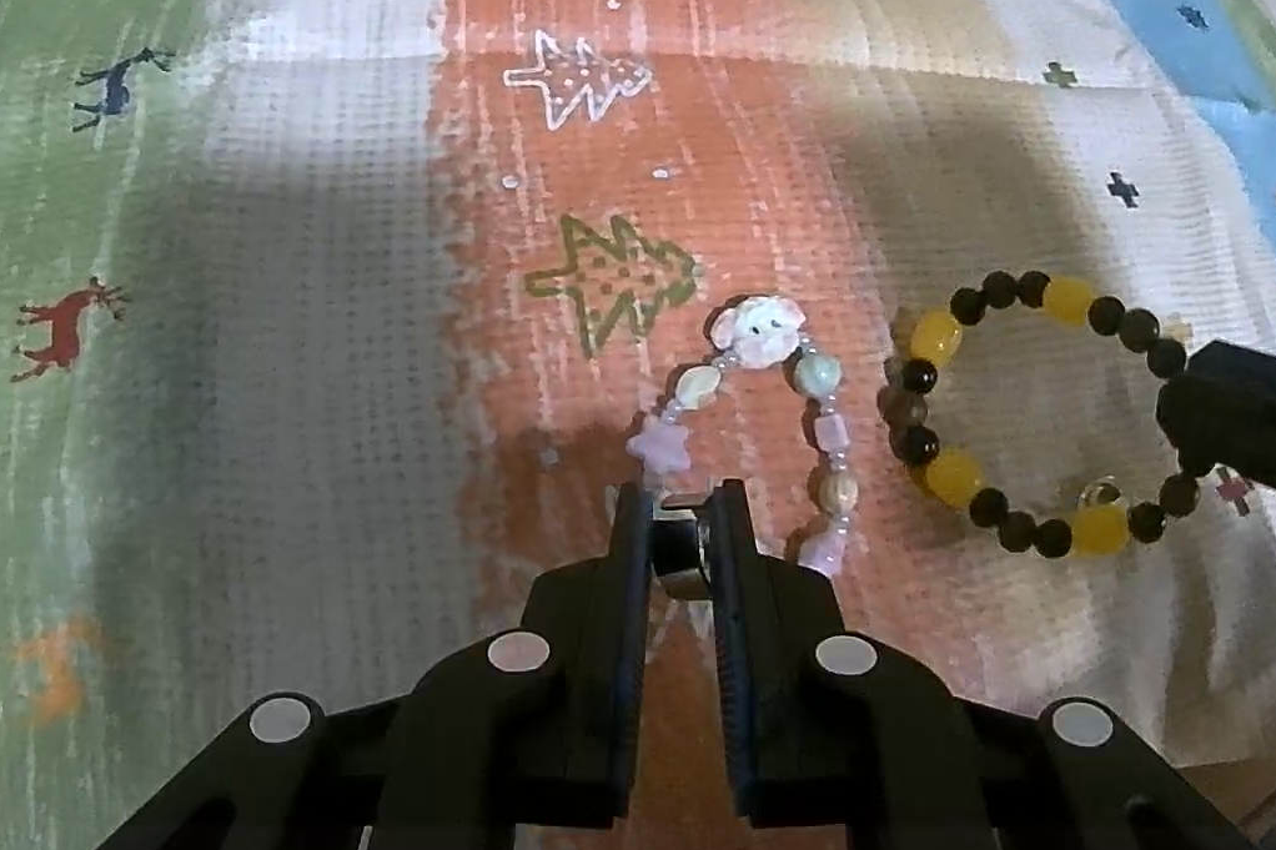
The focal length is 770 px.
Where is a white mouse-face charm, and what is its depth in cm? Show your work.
Position in the image: (759, 328)
Opposite edges: (711, 332), (800, 332)
Apparent size = 800 - 711 = 89 px
Real size ~ 2.2 cm
Depth = focal length * real size / apparent size = 770 * 2.2 / 89 = 19.0 cm
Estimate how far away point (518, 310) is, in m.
0.177
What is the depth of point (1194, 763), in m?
0.156
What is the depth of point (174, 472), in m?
0.140
